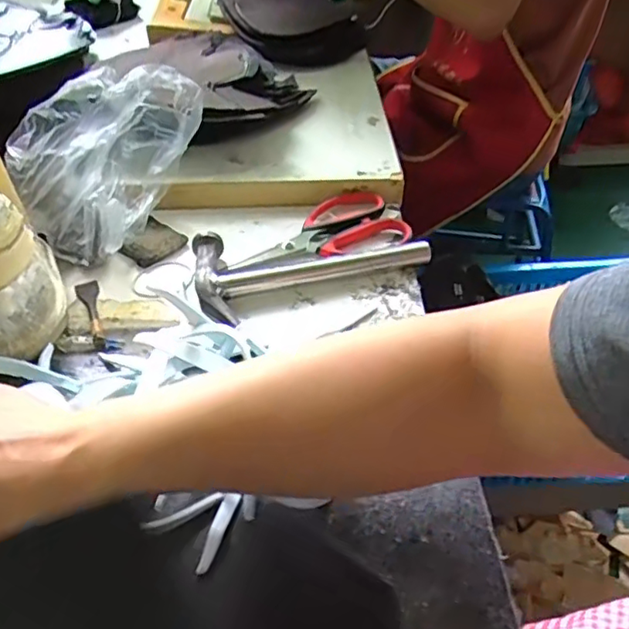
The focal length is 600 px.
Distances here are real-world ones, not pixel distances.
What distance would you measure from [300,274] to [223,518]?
243mm

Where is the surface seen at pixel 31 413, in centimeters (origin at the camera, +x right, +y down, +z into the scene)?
(-14.9, 5.2, 31.6)

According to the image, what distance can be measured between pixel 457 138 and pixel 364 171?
43.9 cm

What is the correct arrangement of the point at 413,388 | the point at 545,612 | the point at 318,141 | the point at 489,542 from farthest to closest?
the point at 545,612 > the point at 318,141 > the point at 489,542 > the point at 413,388

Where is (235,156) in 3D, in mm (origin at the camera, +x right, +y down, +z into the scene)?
(-84, -167, 636)

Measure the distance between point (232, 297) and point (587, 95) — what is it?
68.21 inches

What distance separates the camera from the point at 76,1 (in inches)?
35.79

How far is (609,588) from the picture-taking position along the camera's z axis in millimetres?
1026

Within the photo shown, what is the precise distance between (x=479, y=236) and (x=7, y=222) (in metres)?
1.277

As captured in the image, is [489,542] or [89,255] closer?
[489,542]

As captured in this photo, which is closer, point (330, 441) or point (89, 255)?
point (330, 441)

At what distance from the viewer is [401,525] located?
14.09 inches

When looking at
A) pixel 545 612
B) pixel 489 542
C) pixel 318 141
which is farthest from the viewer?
pixel 545 612

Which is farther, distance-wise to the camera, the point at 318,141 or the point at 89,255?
the point at 318,141

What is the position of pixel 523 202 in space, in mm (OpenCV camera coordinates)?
(402, -215, 1158)

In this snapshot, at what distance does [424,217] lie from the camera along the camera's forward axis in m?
1.165

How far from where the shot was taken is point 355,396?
0.300m

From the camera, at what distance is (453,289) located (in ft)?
3.392

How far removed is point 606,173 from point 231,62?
1705 mm

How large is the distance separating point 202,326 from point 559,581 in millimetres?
895

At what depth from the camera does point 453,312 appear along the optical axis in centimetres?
31.9

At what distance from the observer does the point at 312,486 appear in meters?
0.320

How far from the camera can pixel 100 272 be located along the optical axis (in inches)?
22.02
